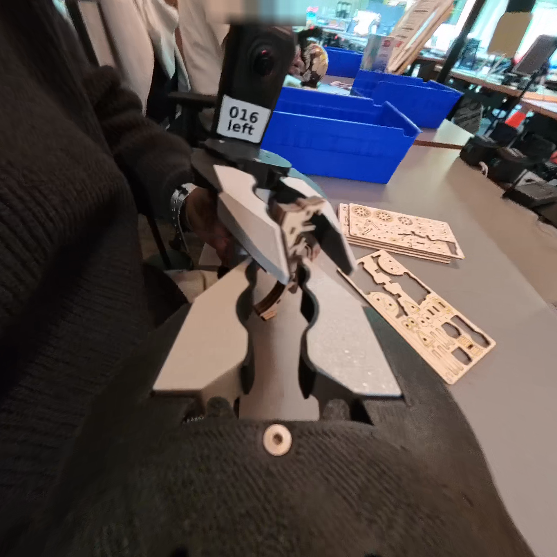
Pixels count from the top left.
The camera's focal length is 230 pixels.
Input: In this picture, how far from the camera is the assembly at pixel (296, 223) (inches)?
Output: Around 4.8 inches.
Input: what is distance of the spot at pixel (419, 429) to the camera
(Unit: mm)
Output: Around 56 millimetres.
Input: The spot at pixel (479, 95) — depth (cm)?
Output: Around 196.1 centimetres.
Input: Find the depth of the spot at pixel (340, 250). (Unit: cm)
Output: Around 13.0 centimetres.
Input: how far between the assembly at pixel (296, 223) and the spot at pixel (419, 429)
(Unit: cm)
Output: Around 9.5 centimetres.
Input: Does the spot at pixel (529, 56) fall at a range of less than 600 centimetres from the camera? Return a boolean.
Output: True
